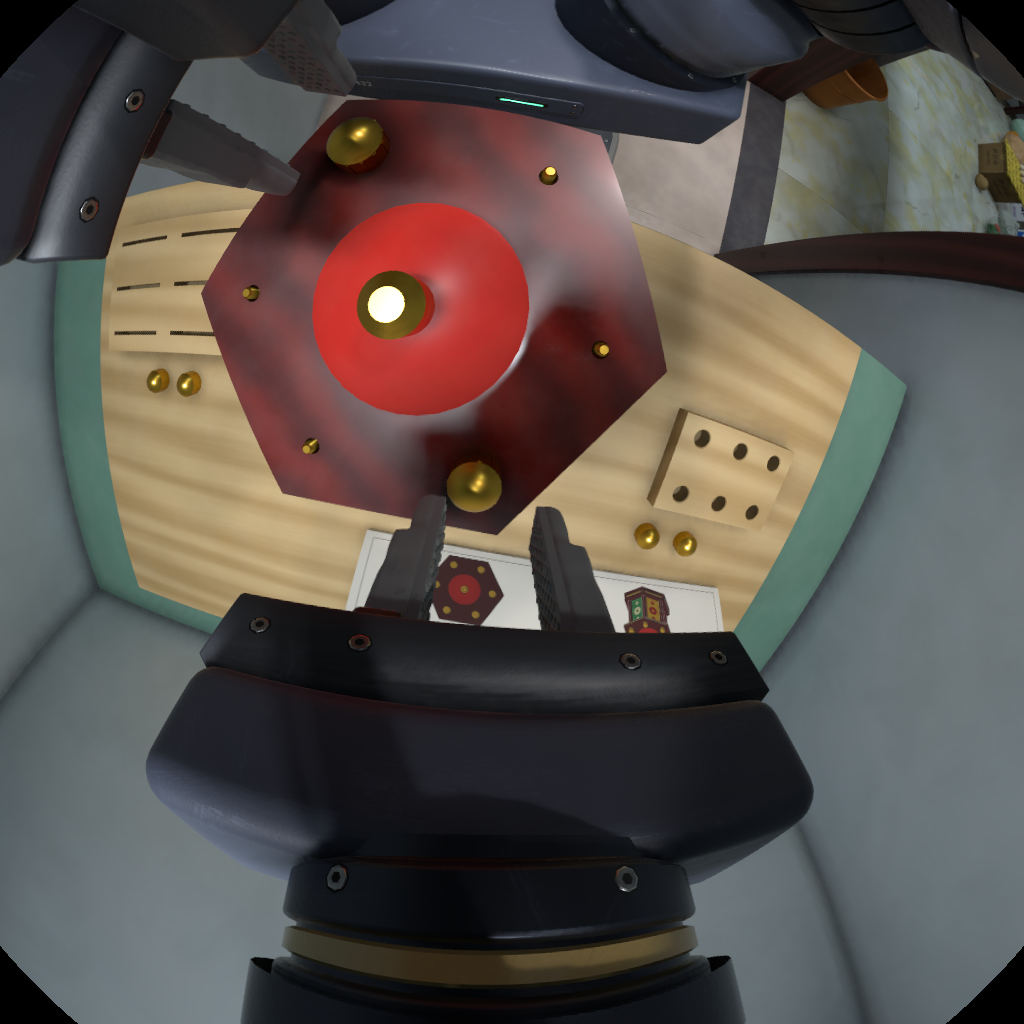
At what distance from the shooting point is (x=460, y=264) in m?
0.141

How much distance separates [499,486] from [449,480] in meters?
0.023

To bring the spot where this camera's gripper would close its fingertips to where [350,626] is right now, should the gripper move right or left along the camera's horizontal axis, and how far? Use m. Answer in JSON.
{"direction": "left", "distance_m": 0.021}

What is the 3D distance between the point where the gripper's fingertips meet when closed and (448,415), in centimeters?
5.6

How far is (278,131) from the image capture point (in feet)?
1.811

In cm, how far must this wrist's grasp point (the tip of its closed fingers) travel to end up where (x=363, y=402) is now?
8.3

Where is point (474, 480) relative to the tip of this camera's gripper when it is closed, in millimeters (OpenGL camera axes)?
(-7, 18, -12)

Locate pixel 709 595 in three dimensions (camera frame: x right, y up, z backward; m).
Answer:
(0.243, -0.103, -0.450)

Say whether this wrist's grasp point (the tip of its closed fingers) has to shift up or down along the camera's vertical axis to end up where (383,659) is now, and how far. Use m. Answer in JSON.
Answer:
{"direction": "down", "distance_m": 0.021}

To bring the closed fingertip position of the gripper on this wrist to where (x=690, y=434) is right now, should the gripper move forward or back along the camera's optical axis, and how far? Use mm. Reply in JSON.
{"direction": "forward", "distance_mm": 188}

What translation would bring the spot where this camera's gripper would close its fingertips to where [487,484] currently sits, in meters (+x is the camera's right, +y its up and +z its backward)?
(-0.001, 0.016, -0.014)

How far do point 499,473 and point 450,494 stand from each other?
0.98 inches

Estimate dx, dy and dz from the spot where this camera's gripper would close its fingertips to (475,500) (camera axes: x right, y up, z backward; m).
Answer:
(-0.007, 0.009, -0.015)

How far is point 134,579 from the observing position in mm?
442

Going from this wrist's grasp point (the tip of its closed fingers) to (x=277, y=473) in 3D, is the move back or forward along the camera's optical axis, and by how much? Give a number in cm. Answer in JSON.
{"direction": "forward", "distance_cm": 2.6}

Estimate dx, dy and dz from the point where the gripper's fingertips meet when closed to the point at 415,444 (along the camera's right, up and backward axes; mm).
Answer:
(-37, 37, -24)

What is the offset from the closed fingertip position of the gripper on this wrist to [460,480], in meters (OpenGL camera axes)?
(-0.013, 0.018, -0.013)

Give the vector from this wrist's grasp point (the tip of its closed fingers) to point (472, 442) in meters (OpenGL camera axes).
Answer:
(-0.009, 0.037, -0.025)

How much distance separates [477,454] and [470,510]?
2.7 cm

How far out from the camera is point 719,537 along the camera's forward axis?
0.430m
